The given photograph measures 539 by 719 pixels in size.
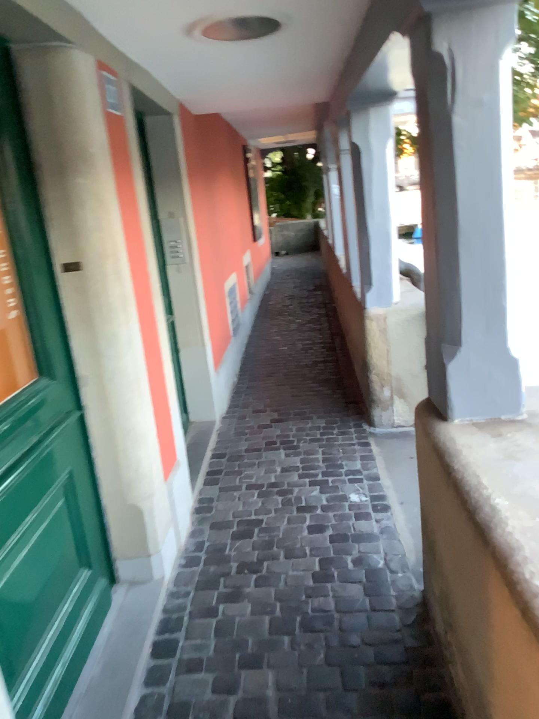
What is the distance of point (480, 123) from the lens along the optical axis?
155 cm

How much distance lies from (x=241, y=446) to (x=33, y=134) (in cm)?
219

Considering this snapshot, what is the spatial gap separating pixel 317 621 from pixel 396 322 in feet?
6.50

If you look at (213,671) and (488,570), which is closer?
(488,570)

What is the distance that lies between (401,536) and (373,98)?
2160 millimetres

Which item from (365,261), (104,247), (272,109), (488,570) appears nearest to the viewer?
(488,570)

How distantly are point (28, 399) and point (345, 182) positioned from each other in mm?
2333

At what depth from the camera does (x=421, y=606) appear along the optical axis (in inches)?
81.9

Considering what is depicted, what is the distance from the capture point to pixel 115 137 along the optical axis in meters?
2.24

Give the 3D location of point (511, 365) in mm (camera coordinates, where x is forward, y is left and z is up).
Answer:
(1682, -687, -38)

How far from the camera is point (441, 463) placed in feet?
5.24

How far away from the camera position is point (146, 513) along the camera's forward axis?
2.28 meters

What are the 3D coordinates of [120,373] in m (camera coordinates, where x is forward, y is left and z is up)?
(2.18, 0.54, -0.08)

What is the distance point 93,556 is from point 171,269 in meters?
1.85

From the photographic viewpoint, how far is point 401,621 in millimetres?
2021

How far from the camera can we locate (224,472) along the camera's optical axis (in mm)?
3279

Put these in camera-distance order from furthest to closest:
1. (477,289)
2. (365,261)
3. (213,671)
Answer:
(365,261) → (213,671) → (477,289)

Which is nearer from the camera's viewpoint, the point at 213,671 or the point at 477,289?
the point at 477,289

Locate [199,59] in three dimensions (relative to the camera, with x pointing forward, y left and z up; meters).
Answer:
(2.59, 0.30, 1.28)

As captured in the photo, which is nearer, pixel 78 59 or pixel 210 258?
pixel 78 59

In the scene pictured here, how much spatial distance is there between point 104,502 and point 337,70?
2.32 metres

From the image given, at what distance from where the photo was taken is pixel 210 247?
4.19m

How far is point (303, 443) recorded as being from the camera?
356cm
